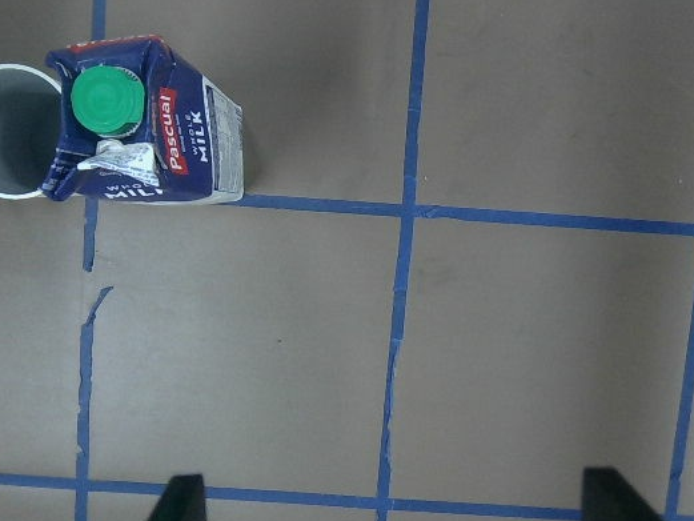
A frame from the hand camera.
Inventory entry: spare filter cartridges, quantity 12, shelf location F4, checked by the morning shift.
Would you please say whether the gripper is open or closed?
The gripper is open, with its two fingers spread apart.
Any idea how far the milk located at x=141, y=123 is from the spot at x=426, y=37? A rough figure will do.
10 in
The spot at x=47, y=0 — depth? A rough figure will do.
18 in
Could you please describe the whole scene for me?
A plain greyish-tan surface is marked with a grid of blue tape. A dark blue milk carton with a green cap sits at the upper left, beside a white cup that is partly out of view. Two dark gripper fingers show along the bottom edge.
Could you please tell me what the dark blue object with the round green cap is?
A carton of Pascual milk.
Estimate the distance between the camera and the spot at x=426, y=37. A rough figure will do.
18 in
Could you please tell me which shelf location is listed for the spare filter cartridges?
The listed shelf location is F4.
